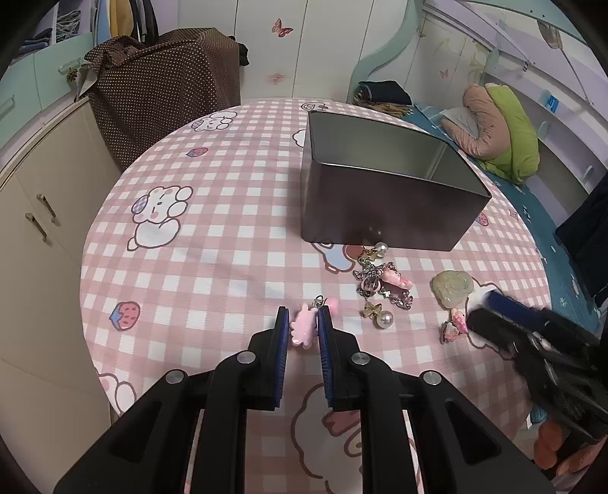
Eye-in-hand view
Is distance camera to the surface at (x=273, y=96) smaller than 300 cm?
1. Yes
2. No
1. Yes

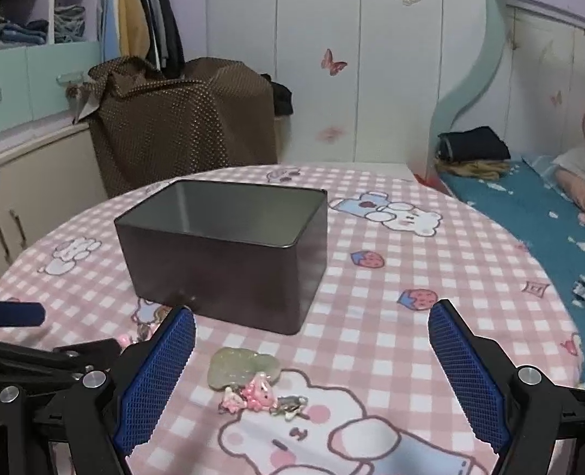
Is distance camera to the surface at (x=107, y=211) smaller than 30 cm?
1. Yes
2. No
2. No

